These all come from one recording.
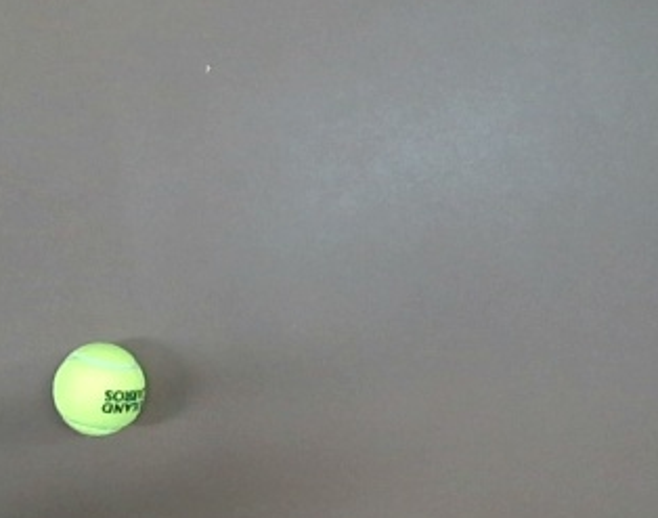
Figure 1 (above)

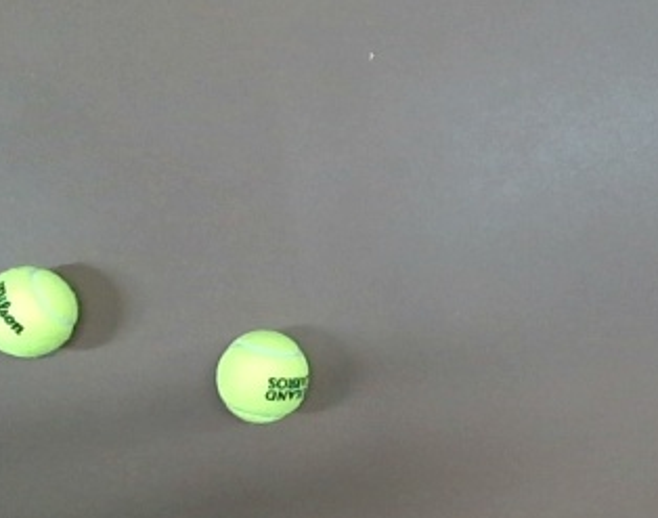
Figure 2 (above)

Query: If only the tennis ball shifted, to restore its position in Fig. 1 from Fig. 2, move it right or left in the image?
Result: Left
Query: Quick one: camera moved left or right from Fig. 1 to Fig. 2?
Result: Left
